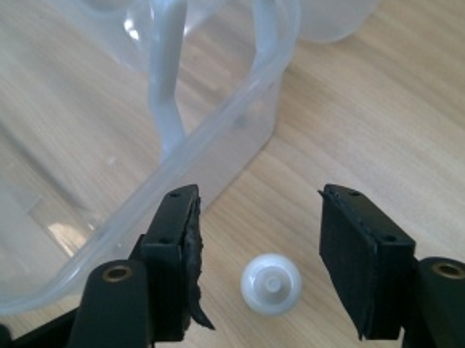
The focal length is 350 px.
[request] distance from camera to the white knob?
[reply] Approximately 16.8 cm.
[request] how wide would u say the white knob is
[reply] Approximately 2.9 cm.
